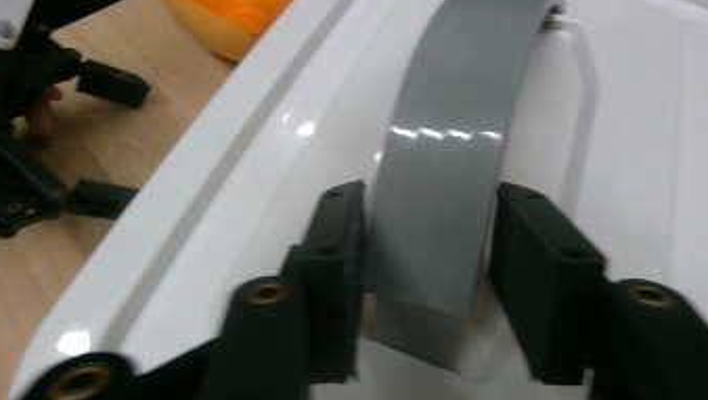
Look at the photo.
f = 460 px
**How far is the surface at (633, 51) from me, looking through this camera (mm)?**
160

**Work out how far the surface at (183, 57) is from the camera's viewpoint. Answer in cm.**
36.3

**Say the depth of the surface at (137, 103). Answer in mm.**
329

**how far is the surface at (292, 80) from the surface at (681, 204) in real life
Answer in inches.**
5.3

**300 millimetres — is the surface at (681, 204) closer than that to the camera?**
Yes

